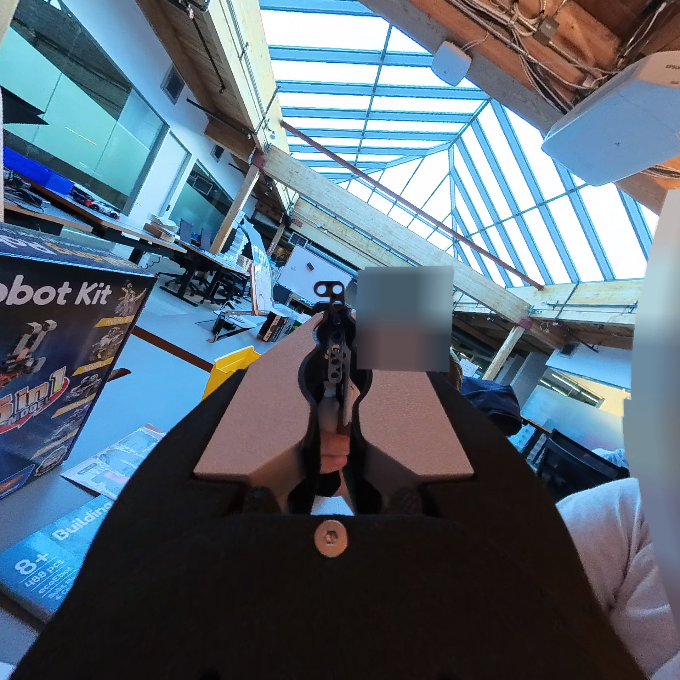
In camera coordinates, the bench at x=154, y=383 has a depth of 0.526 m.
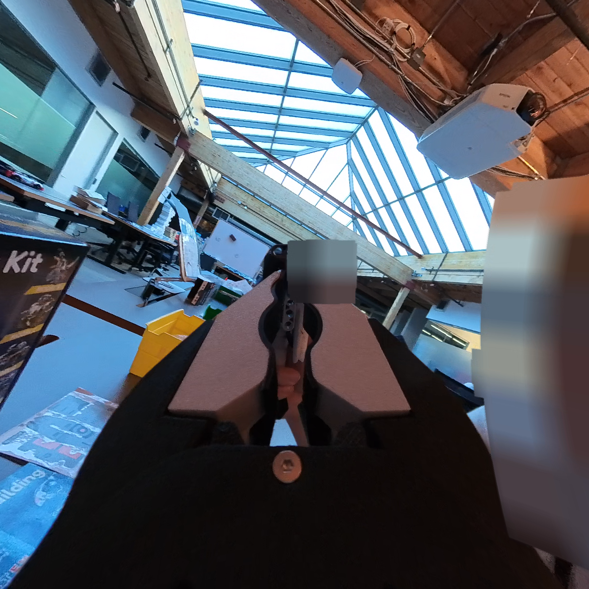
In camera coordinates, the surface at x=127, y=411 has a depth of 0.065 m.
